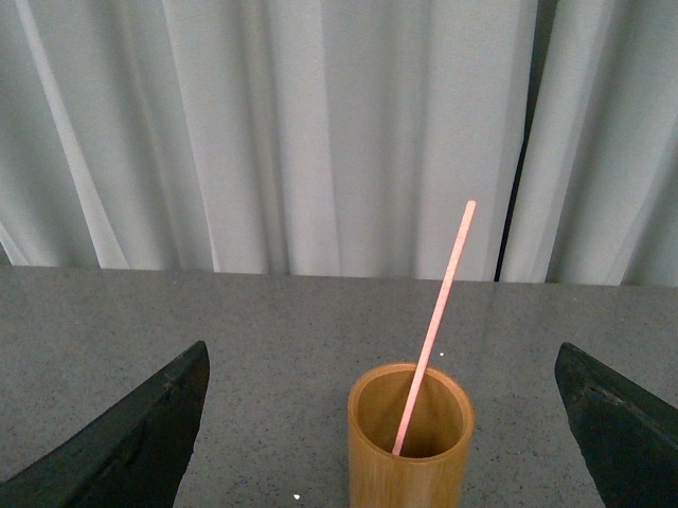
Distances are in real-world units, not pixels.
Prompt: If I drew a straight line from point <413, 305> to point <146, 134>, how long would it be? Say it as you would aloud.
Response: Forty-five centimetres

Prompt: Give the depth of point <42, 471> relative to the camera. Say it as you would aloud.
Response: Six centimetres

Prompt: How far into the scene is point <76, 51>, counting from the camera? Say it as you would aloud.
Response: Fifty-one centimetres

